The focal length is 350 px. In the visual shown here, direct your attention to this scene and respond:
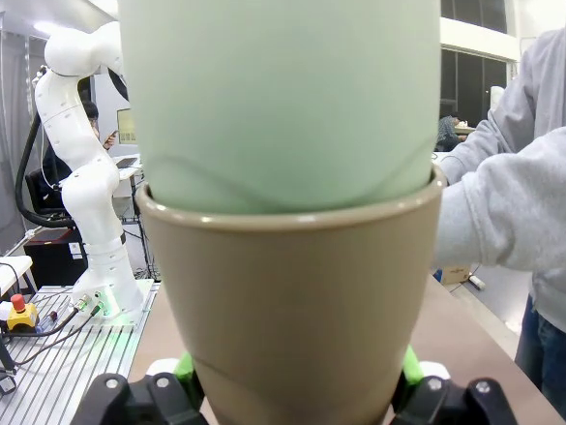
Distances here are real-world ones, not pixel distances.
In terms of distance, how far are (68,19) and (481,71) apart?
23.602 ft

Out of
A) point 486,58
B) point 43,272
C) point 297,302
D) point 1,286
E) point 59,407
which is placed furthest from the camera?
point 486,58

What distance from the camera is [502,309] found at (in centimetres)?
193.3

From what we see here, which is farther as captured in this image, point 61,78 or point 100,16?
point 100,16

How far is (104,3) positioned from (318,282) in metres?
4.814

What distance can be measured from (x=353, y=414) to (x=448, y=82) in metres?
7.037

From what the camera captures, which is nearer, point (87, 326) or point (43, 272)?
point (87, 326)

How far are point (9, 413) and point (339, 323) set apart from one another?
2.611 ft

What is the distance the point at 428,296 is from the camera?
647 mm

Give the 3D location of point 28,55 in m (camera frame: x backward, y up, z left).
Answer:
(-3.490, 2.190, 3.452)

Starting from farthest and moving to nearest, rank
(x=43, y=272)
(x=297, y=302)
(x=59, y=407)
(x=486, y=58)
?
(x=486, y=58), (x=43, y=272), (x=59, y=407), (x=297, y=302)

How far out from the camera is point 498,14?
519.5 centimetres

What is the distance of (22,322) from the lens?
70.8 cm

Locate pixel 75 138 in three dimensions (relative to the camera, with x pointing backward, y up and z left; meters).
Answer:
(-0.676, 0.170, 0.466)

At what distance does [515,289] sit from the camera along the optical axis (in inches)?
83.54

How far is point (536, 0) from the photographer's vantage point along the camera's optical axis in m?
4.155

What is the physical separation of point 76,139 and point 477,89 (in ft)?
23.378

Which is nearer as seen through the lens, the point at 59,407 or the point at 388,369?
the point at 388,369

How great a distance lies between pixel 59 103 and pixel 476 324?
96.5 centimetres

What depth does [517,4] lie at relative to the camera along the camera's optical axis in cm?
472.8

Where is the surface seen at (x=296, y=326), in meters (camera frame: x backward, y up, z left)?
(-0.067, -0.023, -0.003)

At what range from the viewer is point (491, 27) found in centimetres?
534.0

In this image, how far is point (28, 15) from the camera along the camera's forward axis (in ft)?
9.539
